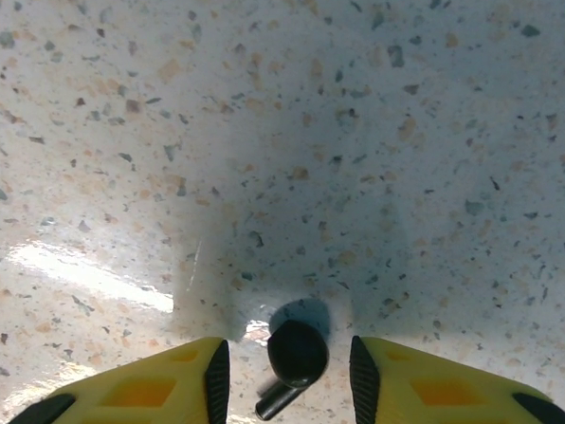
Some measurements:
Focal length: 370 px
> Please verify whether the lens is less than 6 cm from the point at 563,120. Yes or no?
no
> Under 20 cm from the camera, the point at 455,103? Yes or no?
yes
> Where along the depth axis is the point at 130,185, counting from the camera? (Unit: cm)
~8.9 cm
